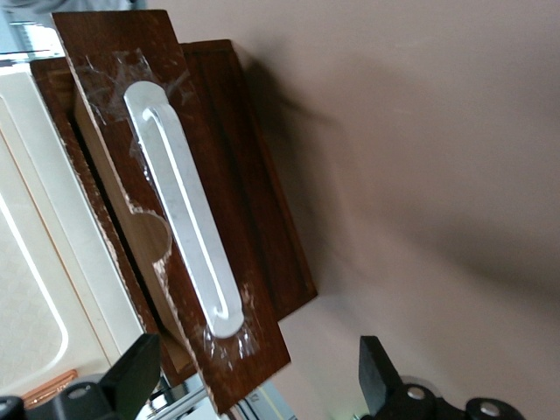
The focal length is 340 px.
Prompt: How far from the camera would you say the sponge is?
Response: I can't spot any sponge.

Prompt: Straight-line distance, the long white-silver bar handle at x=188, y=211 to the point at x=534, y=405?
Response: Roughly 302 millimetres

